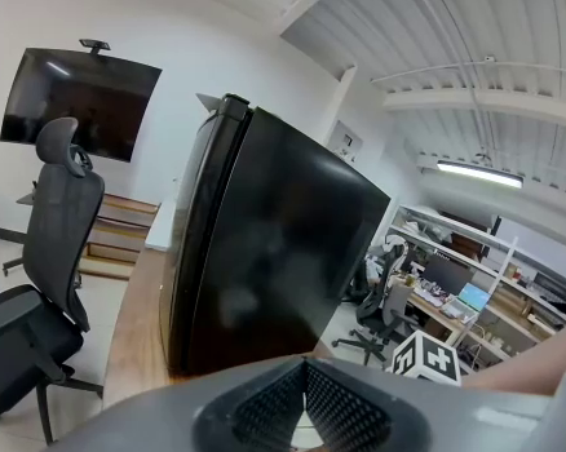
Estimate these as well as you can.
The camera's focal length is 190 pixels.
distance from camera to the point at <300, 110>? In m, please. 2.00
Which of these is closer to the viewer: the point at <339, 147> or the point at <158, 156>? point at <158, 156>
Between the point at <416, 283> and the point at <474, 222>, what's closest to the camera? point at <416, 283>
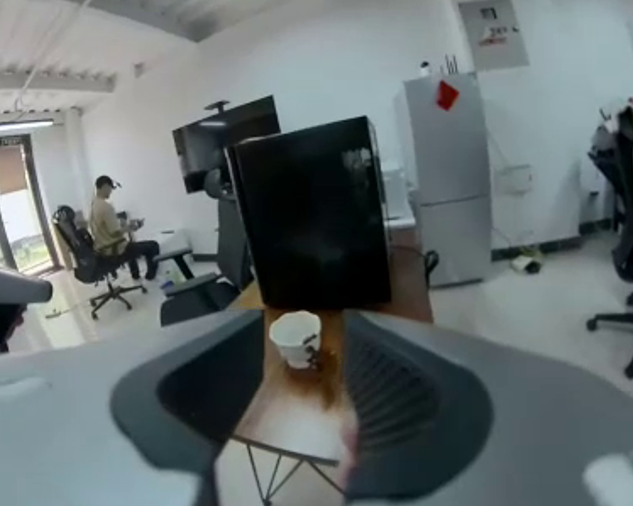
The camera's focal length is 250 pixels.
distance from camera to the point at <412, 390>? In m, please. 0.07
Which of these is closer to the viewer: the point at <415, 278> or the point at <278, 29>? point at <415, 278>
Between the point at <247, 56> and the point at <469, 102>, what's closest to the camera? point at <469, 102>
